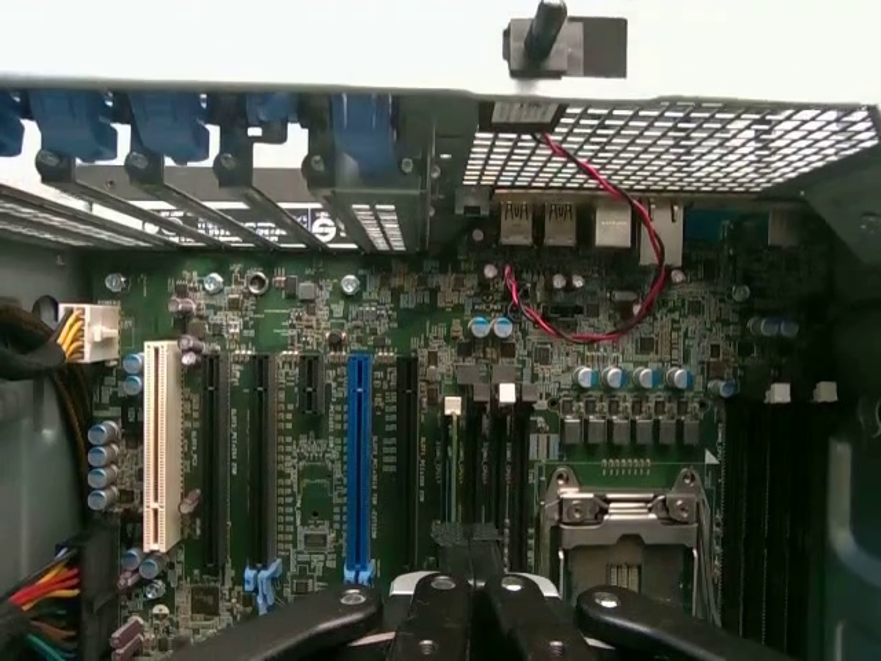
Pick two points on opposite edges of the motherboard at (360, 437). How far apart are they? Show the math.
Physical span ≈ 26.8 cm
Edge pixels: (105, 457), (724, 411)
Span in the image = sqrt((724 - 105)^2 + (457 - 411)^2) = 621 px
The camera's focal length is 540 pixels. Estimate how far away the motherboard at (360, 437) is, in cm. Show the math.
Distance from the camera = focal length * physical span / span in the image = 540 * 26.8 / 621 = 23.3 cm
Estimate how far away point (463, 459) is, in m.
0.234
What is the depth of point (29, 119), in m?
0.119
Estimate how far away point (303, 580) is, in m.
0.234
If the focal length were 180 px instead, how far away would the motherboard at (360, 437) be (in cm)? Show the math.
Distance from the camera = focal length * physical span / span in the image = 180 * 26.8 / 621 = 7.8 cm
